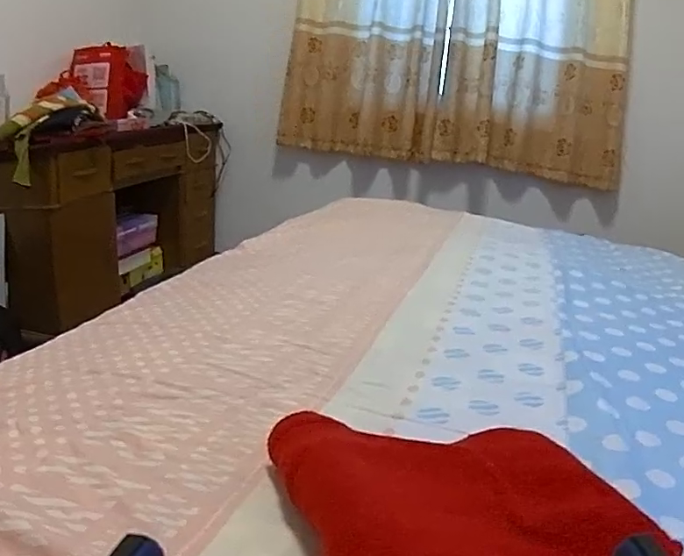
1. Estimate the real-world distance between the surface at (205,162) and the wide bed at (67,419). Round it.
~2.3 meters.
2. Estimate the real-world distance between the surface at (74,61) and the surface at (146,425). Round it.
~2.4 meters.
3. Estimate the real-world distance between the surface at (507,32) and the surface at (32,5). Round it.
~2.0 meters.
